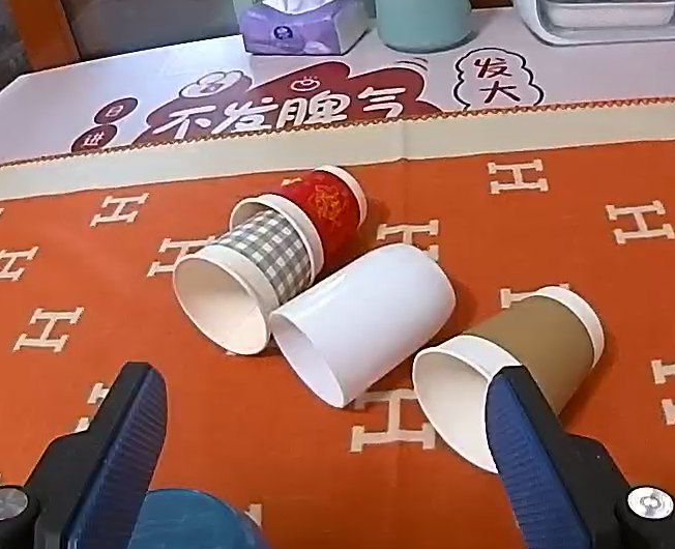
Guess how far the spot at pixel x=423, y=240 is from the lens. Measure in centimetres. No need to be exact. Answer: Approximately 45cm.
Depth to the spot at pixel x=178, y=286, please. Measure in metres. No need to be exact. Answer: Approximately 0.39m.
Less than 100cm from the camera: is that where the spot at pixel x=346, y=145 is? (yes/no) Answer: Yes.
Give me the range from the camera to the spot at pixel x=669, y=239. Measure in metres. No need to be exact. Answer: Approximately 0.40m.
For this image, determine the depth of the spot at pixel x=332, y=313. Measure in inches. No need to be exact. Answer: Approximately 13in.
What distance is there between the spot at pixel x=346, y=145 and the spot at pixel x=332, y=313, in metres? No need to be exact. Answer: Approximately 0.27m.
